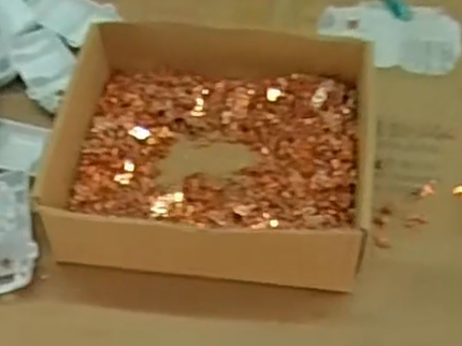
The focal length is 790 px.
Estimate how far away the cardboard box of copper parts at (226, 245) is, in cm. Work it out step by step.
Opposite edges: (41, 159), (374, 159)
Physical size ≈ 23.6 cm
Apparent size = 374 − 41 = 333 px
Distance = focal length × physical size ÷ apparent size = 790 × 23.6 ÷ 333 = 56.0 cm
